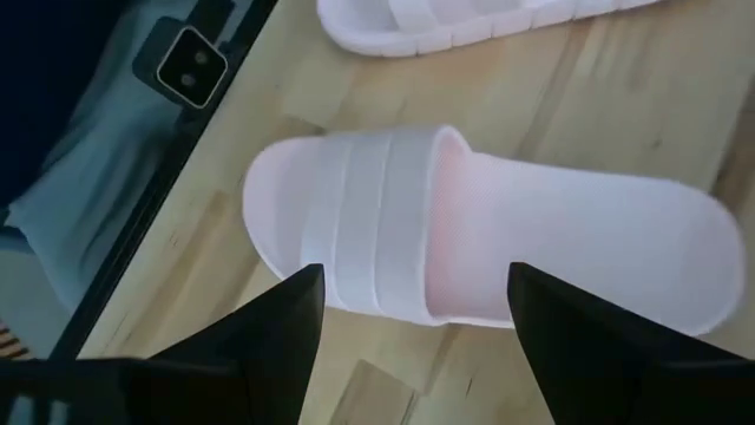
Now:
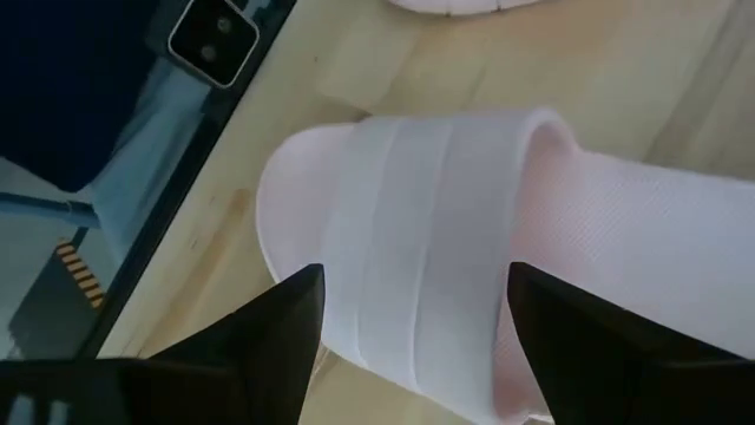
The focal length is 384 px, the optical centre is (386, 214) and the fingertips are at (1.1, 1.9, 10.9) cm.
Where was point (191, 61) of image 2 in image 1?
[174, 88]
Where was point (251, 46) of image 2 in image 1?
[221, 75]
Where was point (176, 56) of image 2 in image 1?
[162, 83]
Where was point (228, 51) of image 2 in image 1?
[202, 78]
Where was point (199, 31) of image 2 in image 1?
[180, 62]
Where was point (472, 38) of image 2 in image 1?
[399, 74]
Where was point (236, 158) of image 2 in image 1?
[211, 166]
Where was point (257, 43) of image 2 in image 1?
[226, 72]
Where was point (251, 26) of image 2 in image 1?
[222, 58]
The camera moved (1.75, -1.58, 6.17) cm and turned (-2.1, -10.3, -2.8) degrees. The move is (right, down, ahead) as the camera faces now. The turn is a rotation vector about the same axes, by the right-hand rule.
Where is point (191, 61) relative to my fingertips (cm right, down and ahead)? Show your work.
Match in image 1: (174, 88)
Lens distortion: small
Without the rotation = (174, 88) rotated by (2.1, 10.3, 2.8) degrees = (261, 74)
Shift in x = 261 − 191 = 70 px
Pixels from centre = 261 − 386 = -125 px
Depth = (focal length × move right − pixels from centre × move ahead) / shift = (384 × 1.75 − (-125) × 6.17) / 70 = (672 − (-771.25)) / 70 = 1443.25 / 70 = 20.6 cm
Right of the camera ≈ -10.6 cm
Down from the camera ≈ -8.3 cm
Offset = (right, down, depth) − fingertips = (-10.6, -8.3, 20.6) − (1.1, 1.9, 10.9) = (-11.7, -10.2, 9.7) cm
Between the fingers? no
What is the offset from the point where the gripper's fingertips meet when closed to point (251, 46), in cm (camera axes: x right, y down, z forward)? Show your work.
Match in image 1: (221, 75)
Lens distortion: small
Without the rotation = (221, 75) rotated by (2.1, 10.3, 2.8) degrees = (303, 61)
Shift in x = 303 − 251 = 52 px
Pixels from centre = 303 − 386 = -83 px
Depth = (focal length × move right − pixels from centre × move ahead) / shift = (384 × 1.75 − (-83) × 6.17) / 52 = (672 − (-512.11)) / 52 = 1184.11 / 52 = 22.8 cm
Right of the camera = (x − centre x) × depth / focal length = (251 − 386) × 22.8 / 384 = -8.0 cm
Down from the camera = (y − centre y) × depth / focal length = (46 − 214) × 22.8 / 384 = -10.0 cm
Offset = (right, down, depth) − fingertips = (-8.0, -10.0, 22.8) − (1.1, 1.9, 10.9) = (-9.1, -11.9, 11.9) cm
Between the fingers? no
